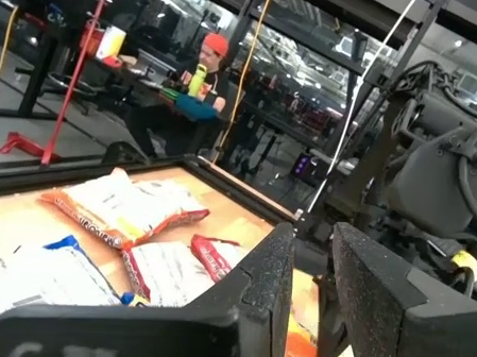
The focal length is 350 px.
Compute the distance along the gripper's forward axis from the finger tips to the blue-white noodle packet @ [48, 274]. In m, please. Tell me briefly.
0.130 meters from the fingertips.
Figure out if the end effector must move up or down in its own image frame to point at the blue-white noodle packet @ [48, 274]. Tell me briefly.
Down from the camera's view.
The gripper must shift which way to line up with the blue-white noodle packet @ [48, 274], left or right? Tell me briefly.
The answer is left.
